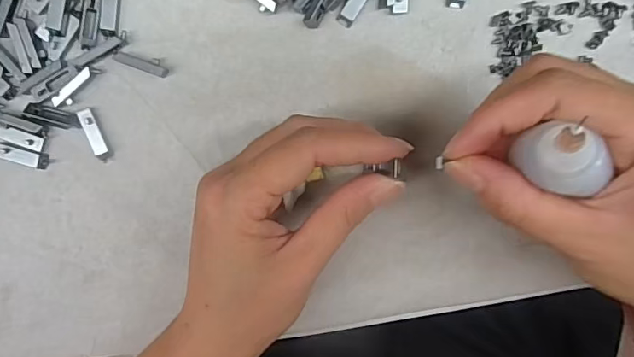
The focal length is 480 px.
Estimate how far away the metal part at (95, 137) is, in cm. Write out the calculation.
Edges: (81, 108), (107, 160)
Physical size ≈ 2.7 cm
Size in the image = √((107 - 81)² + (160 - 108)²) = 58 px
Distance from the camera = focal length × physical size / size in the image = 480 × 2.7 / 58 = 22.3 cm
